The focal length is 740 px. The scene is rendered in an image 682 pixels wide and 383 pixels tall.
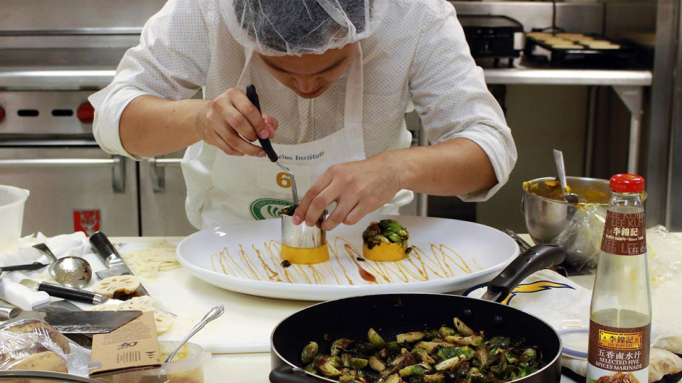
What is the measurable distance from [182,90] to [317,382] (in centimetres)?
102

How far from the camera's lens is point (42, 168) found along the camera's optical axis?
101 inches

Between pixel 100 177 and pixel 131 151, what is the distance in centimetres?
109

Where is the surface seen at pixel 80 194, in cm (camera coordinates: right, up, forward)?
(-92, -1, 261)

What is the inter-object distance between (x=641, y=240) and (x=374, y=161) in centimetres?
61

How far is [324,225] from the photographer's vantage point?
1293mm

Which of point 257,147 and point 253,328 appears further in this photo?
point 257,147

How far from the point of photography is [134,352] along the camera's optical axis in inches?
34.1

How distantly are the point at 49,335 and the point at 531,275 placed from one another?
73 centimetres

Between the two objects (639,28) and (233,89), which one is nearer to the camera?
(233,89)

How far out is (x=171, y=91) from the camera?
62.8 inches

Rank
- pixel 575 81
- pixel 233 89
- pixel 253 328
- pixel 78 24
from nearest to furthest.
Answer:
1. pixel 253 328
2. pixel 233 89
3. pixel 575 81
4. pixel 78 24

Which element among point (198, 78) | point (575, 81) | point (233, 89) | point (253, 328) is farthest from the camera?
point (575, 81)

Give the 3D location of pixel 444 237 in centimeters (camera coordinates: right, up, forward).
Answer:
(20, -9, 147)

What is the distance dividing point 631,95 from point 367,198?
1.72 m

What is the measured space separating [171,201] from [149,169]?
0.14m

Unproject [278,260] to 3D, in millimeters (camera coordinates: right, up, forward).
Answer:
(-115, -126, 1367)

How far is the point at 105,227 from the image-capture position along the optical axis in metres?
2.67

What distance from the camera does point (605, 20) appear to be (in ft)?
10.1

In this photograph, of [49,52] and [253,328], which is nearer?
[253,328]

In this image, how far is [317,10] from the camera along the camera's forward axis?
128cm

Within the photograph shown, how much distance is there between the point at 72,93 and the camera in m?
2.54

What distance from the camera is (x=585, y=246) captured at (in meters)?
1.29
